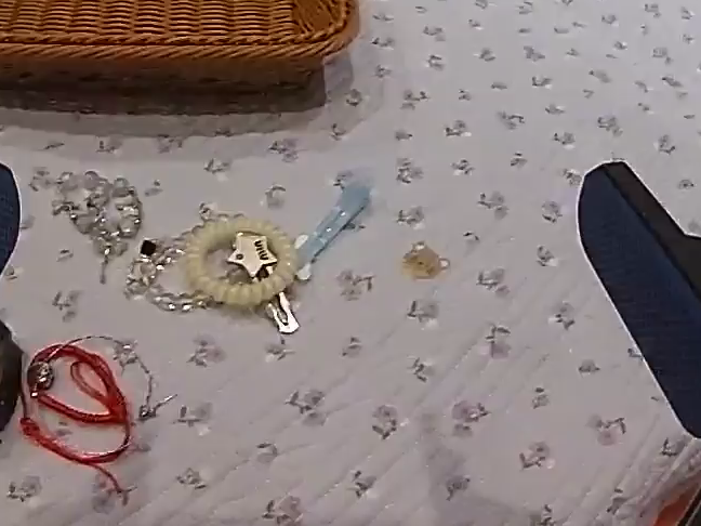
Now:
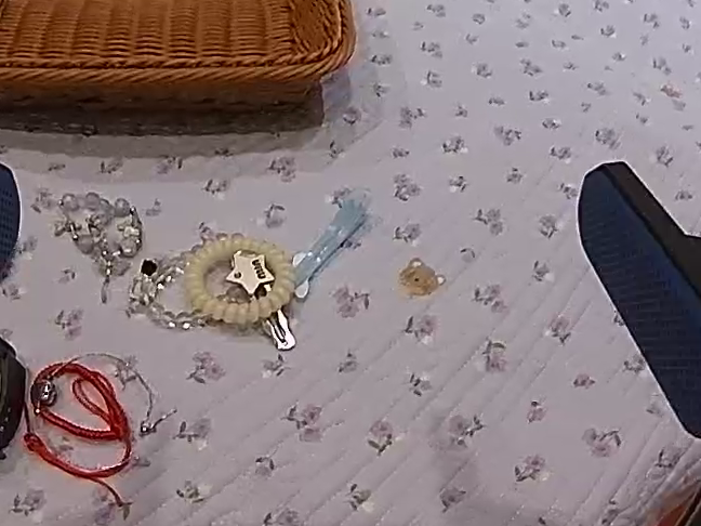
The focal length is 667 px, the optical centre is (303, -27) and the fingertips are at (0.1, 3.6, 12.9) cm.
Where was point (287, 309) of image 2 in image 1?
[290, 291]
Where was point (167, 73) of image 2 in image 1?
[167, 51]
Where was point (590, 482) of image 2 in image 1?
[595, 470]
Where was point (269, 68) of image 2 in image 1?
[272, 47]
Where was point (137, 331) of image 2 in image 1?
[137, 313]
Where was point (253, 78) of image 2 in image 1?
[255, 57]
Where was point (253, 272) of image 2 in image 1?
[255, 253]
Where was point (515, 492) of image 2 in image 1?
[520, 480]
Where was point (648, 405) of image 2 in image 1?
[652, 393]
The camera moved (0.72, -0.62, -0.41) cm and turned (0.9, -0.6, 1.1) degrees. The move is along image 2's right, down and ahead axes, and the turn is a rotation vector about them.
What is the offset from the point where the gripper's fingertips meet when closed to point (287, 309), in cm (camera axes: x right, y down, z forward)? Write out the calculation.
Match in image 1: (290, 291)
Lens distortion: large, but it has little effect on this depth
Without the rotation = (290, 291) rotated by (-0.9, 0.6, -1.1) degrees = (303, 304)
Shift in x = 303 - 287 = 16 px
Pixels from centre = 303 - 303 = 0 px
Depth = (focal length * move right - pixels from centre * move ahead) / shift = (667 * 0.72 - 0 * (-0.41)) / 16 = (480.24 - 0) / 16 = 480.24 / 16 = 30.0 cm
Right of the camera ~ -0.8 cm
Down from the camera ~ 16.6 cm
Offset = (right, down, depth) - fingertips = (-0.8, 16.6, 30.0) - (0.1, 3.6, 12.9) = (-0.9, 13.0, 17.1) cm
Between the fingers? no
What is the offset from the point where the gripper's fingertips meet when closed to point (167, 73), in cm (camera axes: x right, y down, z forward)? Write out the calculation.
Match in image 1: (167, 51)
Lens distortion: small
Without the rotation = (167, 51) rotated by (-0.9, 0.6, -1.1) degrees = (176, 64)
Shift in x = 176 - 167 = 9 px, too small to triangulate
Estimated depth ~ 37.1 cm
Right of the camera ~ -7.8 cm
Down from the camera ~ 5.7 cm
Offset = (right, down, depth) - fingertips = (-7.8, 5.7, 37.1) - (0.1, 3.6, 12.9) = (-7.9, 2.1, 24.2) cm
Between the fingers? no
